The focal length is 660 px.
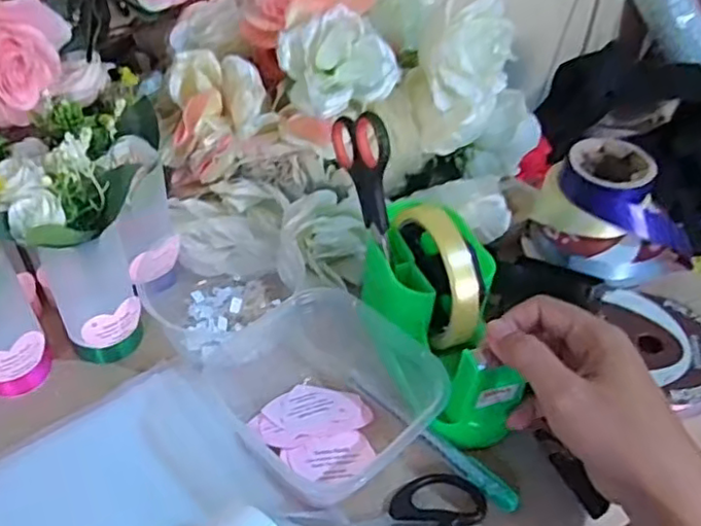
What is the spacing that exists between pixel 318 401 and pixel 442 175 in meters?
0.248

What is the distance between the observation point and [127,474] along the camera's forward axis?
384mm

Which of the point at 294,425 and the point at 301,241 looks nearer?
the point at 294,425

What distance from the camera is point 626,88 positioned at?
0.854 m

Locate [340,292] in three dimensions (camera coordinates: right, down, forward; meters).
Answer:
(-0.009, 0.022, 0.482)

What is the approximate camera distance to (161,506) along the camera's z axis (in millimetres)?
374

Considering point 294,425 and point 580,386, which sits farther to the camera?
point 294,425

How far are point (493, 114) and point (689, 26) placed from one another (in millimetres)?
914

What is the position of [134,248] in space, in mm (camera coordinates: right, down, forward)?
(-150, -10, 439)

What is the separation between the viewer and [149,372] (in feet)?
1.424

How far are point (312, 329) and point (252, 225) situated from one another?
0.090m

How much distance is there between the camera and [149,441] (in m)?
0.398

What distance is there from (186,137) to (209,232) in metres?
0.075

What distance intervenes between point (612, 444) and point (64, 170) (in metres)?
0.326

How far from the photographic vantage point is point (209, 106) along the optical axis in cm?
50.1

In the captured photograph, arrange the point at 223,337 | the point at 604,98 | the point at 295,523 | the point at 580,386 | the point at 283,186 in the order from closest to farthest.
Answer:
the point at 580,386 < the point at 295,523 < the point at 223,337 < the point at 283,186 < the point at 604,98

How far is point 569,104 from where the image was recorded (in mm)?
856

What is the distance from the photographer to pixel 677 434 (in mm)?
337

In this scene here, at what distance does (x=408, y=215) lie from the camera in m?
0.433

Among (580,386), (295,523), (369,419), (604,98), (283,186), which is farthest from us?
(604,98)

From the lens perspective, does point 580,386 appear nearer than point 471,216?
Yes

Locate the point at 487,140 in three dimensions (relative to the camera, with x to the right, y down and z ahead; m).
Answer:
(0.116, -0.106, 0.590)
